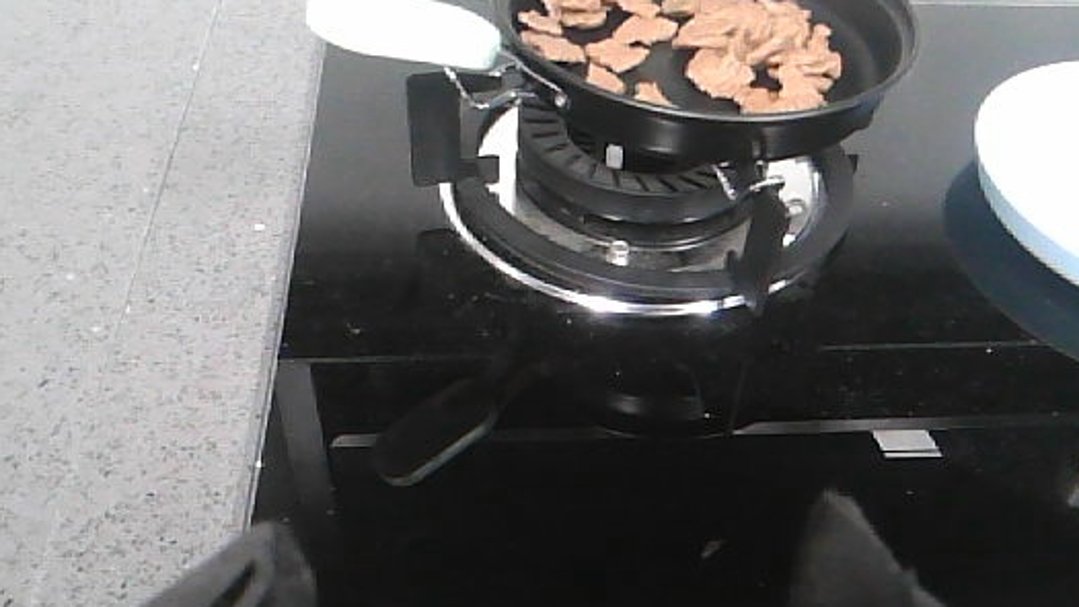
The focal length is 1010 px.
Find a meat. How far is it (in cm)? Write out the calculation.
Position in the image: (621, 56)
Edge pixels: (587, 46), (640, 63)
Size in pixels = sqrt((640 - 587)^2 + (63 - 46)^2) = 56 px
Physical size ≈ 2.2 cm
Distance = focal length * physical size / size in pixels = 1010 * 2.2 / 56 = 39.7 cm
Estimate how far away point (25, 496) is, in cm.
32.6
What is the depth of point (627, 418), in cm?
35.8
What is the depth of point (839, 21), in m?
0.42
